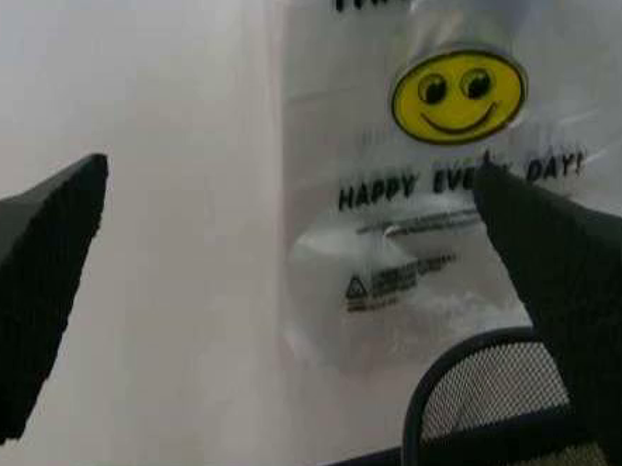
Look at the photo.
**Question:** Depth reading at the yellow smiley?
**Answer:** Judging by eye, the yellow smiley is 38.5 cm from the camera.

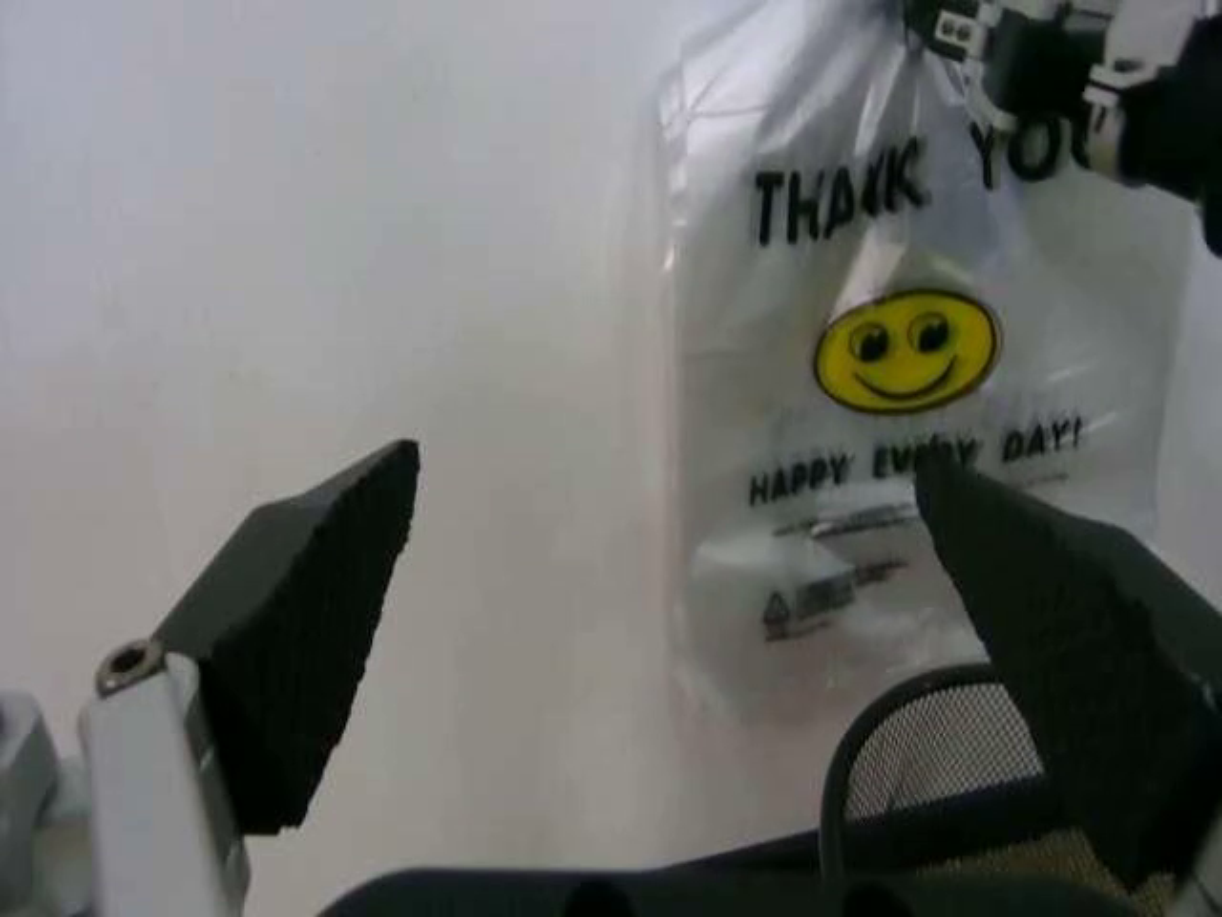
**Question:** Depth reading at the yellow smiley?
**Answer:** Judging by eye, the yellow smiley is 38.9 cm from the camera.

